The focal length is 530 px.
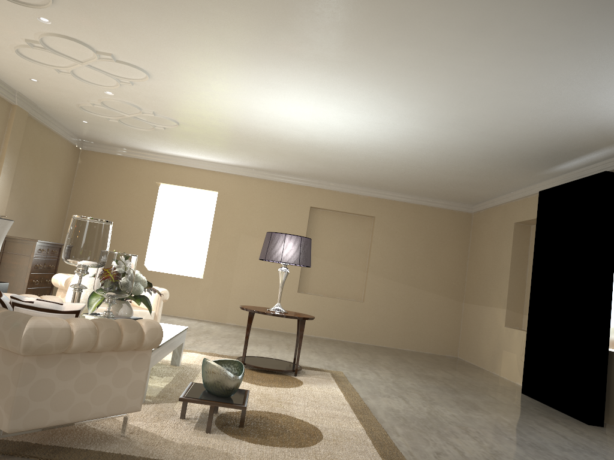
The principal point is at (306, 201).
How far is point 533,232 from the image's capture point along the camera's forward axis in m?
6.82

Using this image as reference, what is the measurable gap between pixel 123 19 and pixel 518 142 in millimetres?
3545

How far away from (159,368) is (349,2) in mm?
2874

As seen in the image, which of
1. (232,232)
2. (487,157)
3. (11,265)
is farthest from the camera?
(232,232)

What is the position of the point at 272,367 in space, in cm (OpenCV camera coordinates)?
(-29, 140, 447)

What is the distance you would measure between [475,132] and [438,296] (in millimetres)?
3994

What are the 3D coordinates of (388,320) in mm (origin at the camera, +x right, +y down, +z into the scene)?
(1247, 1809, 8090)

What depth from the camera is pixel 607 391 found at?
4.57 m

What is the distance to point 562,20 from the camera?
2.81m

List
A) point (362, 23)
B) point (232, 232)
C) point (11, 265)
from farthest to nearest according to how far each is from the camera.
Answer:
1. point (232, 232)
2. point (11, 265)
3. point (362, 23)

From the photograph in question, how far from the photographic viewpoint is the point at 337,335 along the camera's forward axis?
8008 millimetres

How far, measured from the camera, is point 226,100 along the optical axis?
5.04 meters

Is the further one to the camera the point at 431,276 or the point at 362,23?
the point at 431,276

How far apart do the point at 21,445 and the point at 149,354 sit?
0.58 meters

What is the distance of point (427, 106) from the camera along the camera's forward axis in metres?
4.38

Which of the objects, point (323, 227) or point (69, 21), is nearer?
point (69, 21)

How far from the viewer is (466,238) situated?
27.4 ft

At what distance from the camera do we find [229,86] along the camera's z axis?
4625mm

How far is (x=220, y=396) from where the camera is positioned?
8.95ft

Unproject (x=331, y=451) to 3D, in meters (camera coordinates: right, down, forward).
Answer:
(0.12, 1.23, 2.61)

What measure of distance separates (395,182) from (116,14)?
4.84 meters

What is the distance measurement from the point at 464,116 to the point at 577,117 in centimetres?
85

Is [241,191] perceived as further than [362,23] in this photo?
Yes
